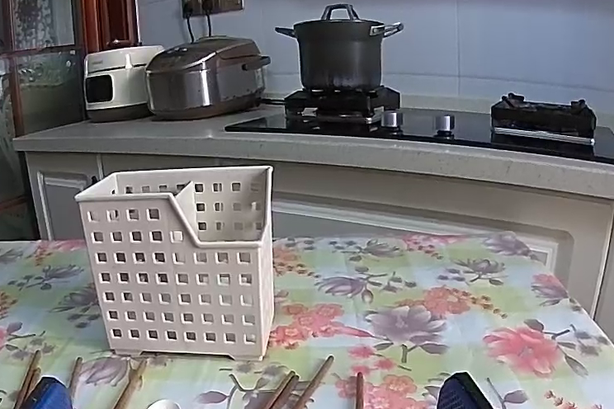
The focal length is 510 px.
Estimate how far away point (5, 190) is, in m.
1.610
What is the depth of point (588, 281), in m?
0.694
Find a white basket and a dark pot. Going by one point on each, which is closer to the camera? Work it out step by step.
White basket: pixel (177, 242), depth ≈ 39.1 cm
Dark pot: pixel (337, 49), depth ≈ 103.3 cm
Comparison: 39.1 < 103.3
Answer: white basket
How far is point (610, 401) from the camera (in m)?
0.321
